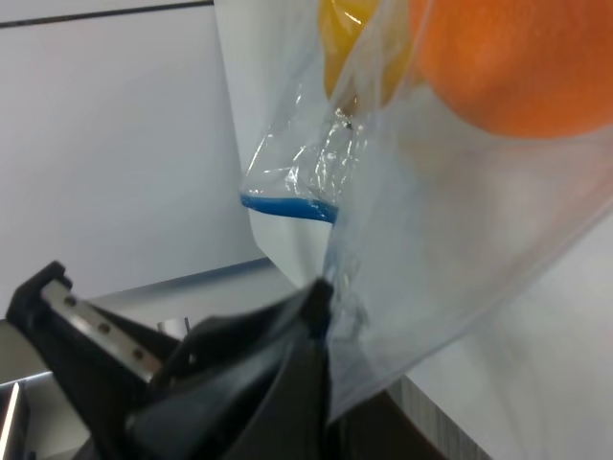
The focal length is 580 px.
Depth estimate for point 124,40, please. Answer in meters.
about 0.749 m

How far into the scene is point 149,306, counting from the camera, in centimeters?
about 132.5 cm

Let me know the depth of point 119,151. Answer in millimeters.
about 792 mm

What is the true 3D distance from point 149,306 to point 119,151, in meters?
about 0.609 m

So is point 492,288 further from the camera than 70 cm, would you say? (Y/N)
N

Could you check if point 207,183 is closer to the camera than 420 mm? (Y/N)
N

